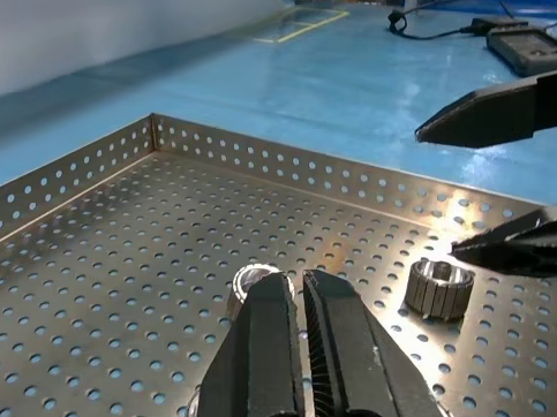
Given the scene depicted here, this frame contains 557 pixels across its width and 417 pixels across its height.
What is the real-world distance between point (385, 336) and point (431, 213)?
299 millimetres

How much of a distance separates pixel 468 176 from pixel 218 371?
41.7cm

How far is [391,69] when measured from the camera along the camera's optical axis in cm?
76.2

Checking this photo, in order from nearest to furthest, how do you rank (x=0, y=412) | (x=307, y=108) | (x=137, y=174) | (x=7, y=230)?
(x=0, y=412), (x=7, y=230), (x=137, y=174), (x=307, y=108)

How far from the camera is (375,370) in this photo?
0.222ft

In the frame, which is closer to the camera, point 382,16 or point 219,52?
point 219,52

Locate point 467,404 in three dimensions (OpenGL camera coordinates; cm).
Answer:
(9.5, -9.9, -22.8)

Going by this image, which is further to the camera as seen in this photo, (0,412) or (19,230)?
(19,230)

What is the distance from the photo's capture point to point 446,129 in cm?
22.6

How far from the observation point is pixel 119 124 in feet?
1.702

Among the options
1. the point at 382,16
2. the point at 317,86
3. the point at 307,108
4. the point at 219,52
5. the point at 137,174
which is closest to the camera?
the point at 137,174

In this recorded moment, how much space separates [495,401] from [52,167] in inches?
13.44

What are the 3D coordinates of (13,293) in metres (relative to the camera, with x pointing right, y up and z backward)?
(-0.171, -0.055, -0.279)

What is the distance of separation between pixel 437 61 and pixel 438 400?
2.366ft

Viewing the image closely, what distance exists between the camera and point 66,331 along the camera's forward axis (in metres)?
0.254

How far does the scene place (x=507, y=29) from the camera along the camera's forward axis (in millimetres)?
906

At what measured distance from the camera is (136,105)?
1.891ft

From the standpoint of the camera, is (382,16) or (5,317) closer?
(5,317)

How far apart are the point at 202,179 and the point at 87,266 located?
0.143 m

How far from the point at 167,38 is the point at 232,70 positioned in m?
0.215

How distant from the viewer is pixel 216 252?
322 mm

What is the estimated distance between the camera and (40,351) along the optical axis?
0.788 feet

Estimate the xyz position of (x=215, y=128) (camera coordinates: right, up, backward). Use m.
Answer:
(-0.060, 0.075, -0.428)
